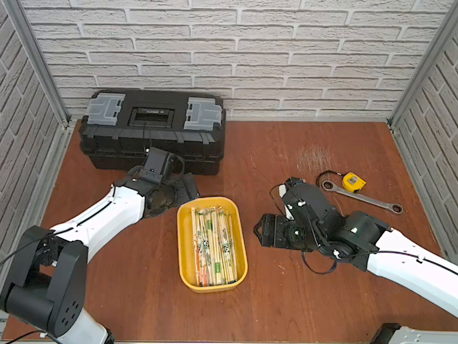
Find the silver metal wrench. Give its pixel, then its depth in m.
(328, 185), 1.053 m
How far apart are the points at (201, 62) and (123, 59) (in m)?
0.244
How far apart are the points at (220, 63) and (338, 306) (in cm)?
76.4
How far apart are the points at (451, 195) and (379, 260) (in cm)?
63.8
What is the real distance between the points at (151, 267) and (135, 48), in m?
0.642
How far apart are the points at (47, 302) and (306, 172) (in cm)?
83.0
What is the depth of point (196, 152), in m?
0.979
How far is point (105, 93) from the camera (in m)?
1.051
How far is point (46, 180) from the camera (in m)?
1.117
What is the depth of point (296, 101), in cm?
121.5
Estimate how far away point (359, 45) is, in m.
1.050
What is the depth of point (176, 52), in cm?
107.1
